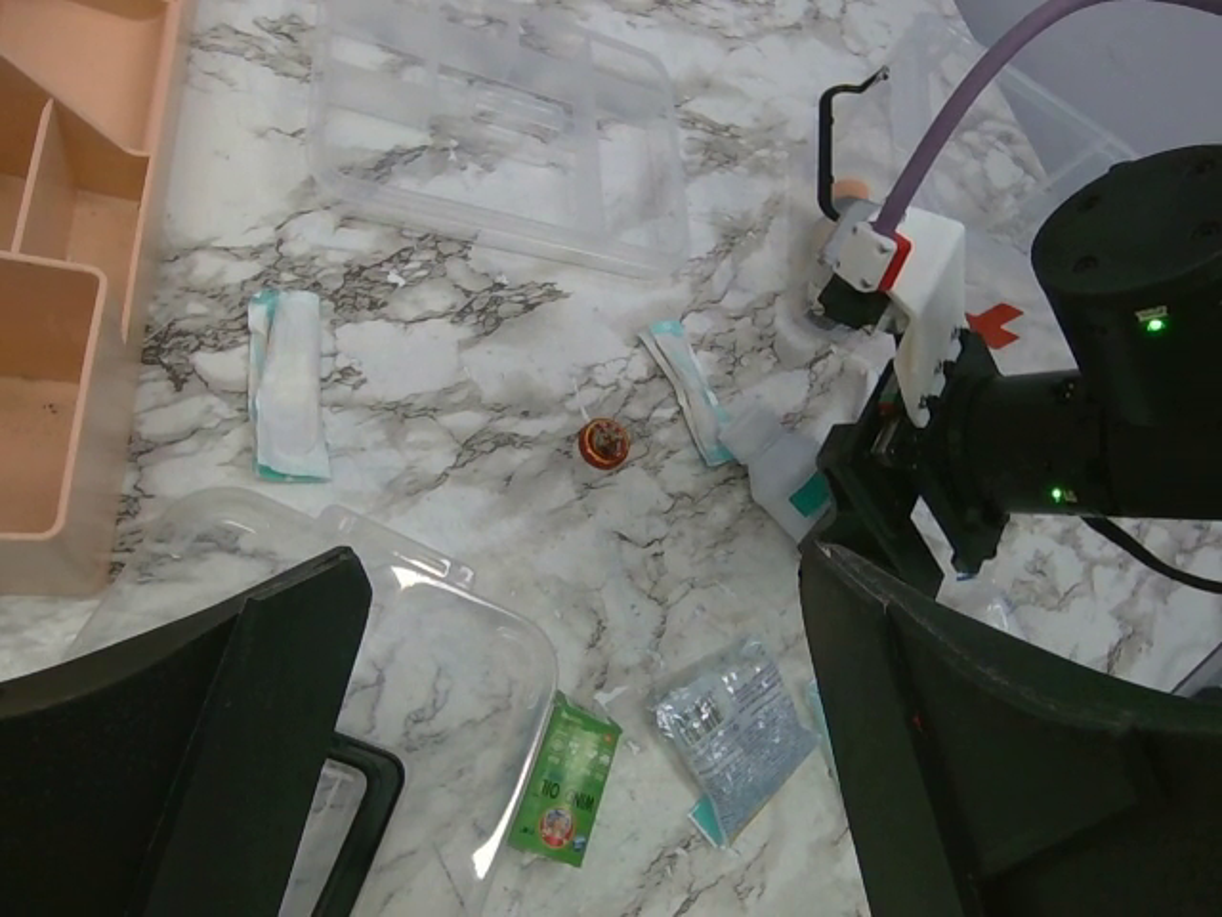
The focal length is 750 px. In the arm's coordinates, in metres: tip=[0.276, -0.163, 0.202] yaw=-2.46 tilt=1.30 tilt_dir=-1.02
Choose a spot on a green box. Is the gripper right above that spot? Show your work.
Green box: at (554, 822)
Spot straight below the gripper: (400, 674)
Gap right in the image ≈ 0.062 m
Gap up in the image ≈ -0.057 m
Image right, in the arm's axes = (cos(yaw), sin(yaw)) = (cos(-2.46), sin(-2.46)) = (-0.777, -0.630)
Image up, in the arm's axes = (-sin(yaw), cos(yaw)) = (0.630, -0.777)
Move = gap right * image right + gap up * image up = 0.062 * (-0.777, -0.630) + (-0.057) * (0.630, -0.777) = (-0.084, 0.005) m
Goal = tip + move = (0.276, -0.163) + (-0.084, 0.005) = (0.192, -0.158) m
Length of the move = sqrt((-0.084)^2 + 0.005^2) = 0.084 m
Lined up (within 0.02 m)? 0.084 >= 0.02, so no
